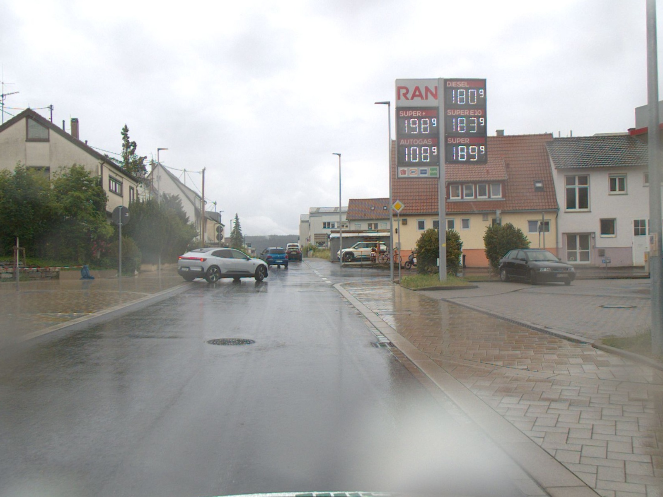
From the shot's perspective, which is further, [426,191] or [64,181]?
[426,191]

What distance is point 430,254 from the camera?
31296 millimetres

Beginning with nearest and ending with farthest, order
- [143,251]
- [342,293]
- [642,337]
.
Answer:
1. [642,337]
2. [342,293]
3. [143,251]

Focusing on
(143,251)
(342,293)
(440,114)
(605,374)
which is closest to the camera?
(605,374)

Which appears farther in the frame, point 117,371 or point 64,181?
point 64,181

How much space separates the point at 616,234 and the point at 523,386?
44.0 metres

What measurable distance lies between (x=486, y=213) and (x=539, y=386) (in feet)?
140

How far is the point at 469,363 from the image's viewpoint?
8.91 m

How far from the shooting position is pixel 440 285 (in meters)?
23.3

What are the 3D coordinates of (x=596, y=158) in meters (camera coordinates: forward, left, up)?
(48.46, -18.98, 6.15)

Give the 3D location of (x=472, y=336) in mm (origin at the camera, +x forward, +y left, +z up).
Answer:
(11462, -2398, -1423)

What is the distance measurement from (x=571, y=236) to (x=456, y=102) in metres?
26.5

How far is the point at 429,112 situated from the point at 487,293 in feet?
24.2

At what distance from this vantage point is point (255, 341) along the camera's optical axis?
11.3 metres

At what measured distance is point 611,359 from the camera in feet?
29.2

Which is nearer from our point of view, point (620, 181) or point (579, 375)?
point (579, 375)

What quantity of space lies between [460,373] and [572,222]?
42.8 metres

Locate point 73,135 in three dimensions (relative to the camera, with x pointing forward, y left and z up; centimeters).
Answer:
(4701, 1829, 766)

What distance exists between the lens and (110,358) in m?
9.38

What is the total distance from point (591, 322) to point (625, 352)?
3.89 metres

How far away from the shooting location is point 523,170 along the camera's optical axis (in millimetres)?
50544

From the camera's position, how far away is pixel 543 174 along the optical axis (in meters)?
50.1

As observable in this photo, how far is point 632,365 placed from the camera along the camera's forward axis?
8398 mm
